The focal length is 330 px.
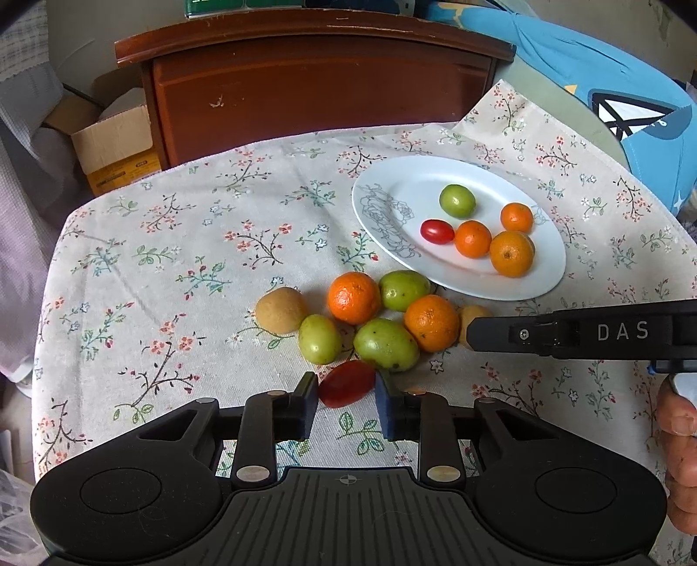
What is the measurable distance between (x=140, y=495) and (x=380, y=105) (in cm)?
42.1

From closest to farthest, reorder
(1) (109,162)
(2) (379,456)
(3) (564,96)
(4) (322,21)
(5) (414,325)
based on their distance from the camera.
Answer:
(2) (379,456), (5) (414,325), (4) (322,21), (3) (564,96), (1) (109,162)

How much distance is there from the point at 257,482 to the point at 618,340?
0.399 feet

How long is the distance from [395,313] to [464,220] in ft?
0.430

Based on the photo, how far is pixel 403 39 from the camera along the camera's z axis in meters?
0.280

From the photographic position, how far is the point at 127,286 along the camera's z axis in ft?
0.675

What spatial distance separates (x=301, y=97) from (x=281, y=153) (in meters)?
0.071

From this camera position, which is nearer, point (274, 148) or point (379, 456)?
point (379, 456)

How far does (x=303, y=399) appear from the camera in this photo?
111 mm

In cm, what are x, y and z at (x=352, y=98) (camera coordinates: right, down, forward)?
(0.3, -23.8, 32.8)

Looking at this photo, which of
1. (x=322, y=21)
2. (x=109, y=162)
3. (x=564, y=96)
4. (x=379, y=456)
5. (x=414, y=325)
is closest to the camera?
(x=379, y=456)

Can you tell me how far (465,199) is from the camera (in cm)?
25.9

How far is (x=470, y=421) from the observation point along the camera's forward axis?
90 millimetres

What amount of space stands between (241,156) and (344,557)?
355 mm

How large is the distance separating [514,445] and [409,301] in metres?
0.134

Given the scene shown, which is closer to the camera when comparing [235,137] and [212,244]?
[212,244]

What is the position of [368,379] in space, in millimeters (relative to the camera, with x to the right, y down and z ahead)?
(10, 38, 157)

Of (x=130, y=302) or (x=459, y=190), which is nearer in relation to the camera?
(x=130, y=302)

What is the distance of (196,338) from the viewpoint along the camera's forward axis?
0.612 feet

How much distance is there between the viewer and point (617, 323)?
0.087 meters

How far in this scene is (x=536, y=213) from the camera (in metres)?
0.287

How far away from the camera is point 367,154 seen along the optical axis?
12.88 inches

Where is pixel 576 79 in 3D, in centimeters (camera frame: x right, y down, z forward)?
(28.0, -27.4, 25.5)
